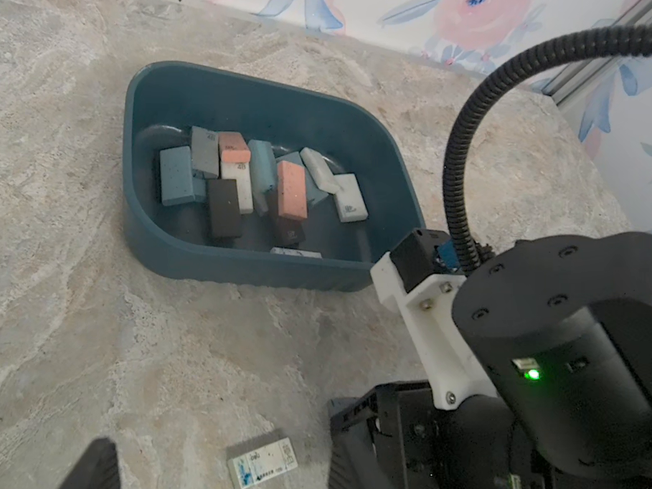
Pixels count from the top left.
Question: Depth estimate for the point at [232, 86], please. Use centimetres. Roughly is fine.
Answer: 39

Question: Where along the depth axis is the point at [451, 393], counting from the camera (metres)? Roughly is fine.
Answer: 0.28

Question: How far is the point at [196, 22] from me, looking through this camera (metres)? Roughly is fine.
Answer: 0.49

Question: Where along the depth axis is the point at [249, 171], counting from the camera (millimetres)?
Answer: 409

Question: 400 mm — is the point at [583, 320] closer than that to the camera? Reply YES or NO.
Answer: YES

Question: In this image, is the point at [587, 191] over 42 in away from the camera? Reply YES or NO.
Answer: NO

